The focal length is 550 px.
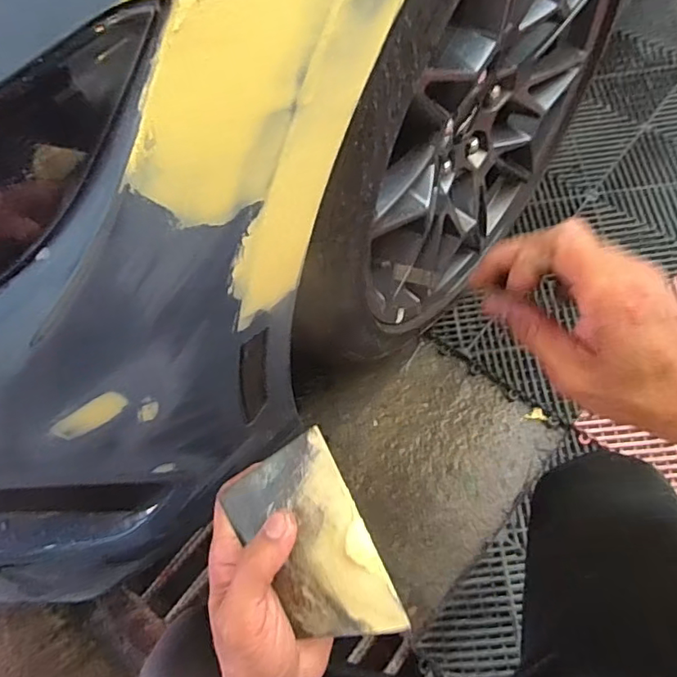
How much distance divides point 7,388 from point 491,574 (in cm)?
69.4

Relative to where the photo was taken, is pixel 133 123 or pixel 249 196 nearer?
pixel 133 123

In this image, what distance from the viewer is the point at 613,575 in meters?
0.42

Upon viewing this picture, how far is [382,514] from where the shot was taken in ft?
2.75

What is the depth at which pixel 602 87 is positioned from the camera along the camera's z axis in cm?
110.6

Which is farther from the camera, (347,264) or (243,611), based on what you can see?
(347,264)

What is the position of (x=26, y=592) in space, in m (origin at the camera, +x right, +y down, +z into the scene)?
(-0.381, 0.311, 0.661)

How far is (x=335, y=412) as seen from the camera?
0.92 metres

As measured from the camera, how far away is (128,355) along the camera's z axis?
1.147 ft

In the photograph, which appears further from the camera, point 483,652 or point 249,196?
point 483,652

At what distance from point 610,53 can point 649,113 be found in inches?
6.28

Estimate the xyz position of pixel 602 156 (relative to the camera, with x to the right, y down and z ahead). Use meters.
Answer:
(0.499, -0.343, 1.040)

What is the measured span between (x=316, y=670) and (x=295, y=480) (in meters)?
0.13

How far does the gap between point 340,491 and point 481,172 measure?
59.6 cm

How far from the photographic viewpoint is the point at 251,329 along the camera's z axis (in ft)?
1.38

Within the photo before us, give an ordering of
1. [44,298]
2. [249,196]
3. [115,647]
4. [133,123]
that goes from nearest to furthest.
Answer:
1. [133,123]
2. [44,298]
3. [249,196]
4. [115,647]

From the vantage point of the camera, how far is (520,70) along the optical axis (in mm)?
690

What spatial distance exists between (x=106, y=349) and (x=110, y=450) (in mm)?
112

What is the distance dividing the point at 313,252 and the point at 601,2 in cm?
57.5

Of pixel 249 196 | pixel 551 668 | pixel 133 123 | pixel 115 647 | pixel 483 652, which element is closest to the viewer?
pixel 133 123

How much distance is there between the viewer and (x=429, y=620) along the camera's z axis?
75.9 centimetres

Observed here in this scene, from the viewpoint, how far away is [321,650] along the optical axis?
348 millimetres

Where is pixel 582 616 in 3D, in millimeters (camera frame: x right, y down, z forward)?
(198, 226, 429)
